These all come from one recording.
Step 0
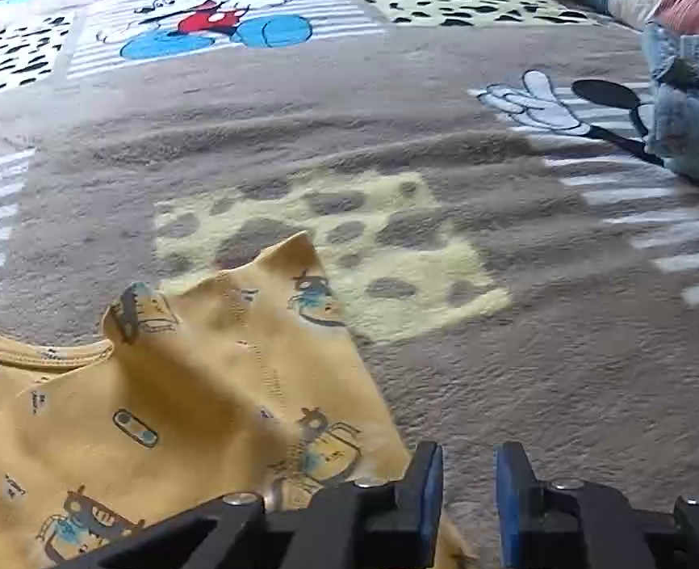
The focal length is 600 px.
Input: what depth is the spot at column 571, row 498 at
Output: Around 10 cm.
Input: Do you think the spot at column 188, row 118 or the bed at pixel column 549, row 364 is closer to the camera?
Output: The bed at pixel column 549, row 364.
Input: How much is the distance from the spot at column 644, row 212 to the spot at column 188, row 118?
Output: Around 29 cm.
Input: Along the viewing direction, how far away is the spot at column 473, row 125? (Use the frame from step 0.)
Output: Around 38 cm.
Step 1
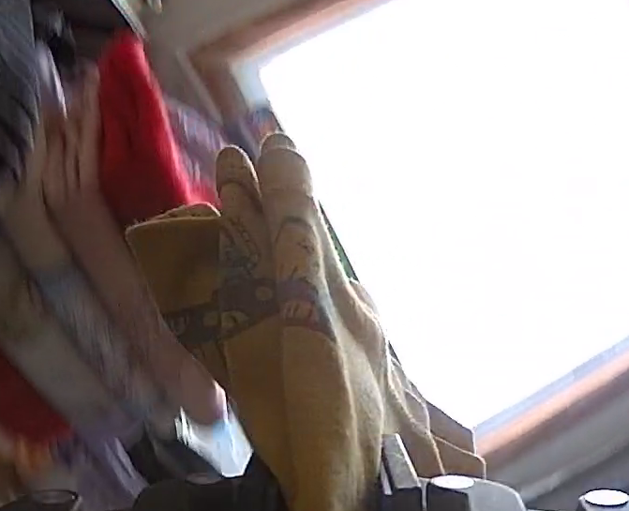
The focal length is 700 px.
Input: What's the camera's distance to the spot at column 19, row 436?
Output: Around 47 cm.
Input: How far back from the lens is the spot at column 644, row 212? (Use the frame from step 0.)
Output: Around 31 cm.
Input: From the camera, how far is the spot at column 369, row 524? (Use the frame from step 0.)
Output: Around 9 cm.
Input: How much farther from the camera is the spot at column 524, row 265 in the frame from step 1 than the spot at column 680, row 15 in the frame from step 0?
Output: 160 cm.
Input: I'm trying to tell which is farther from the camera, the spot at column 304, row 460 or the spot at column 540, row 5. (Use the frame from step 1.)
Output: The spot at column 540, row 5.
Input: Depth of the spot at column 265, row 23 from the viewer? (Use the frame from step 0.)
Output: Around 57 cm.
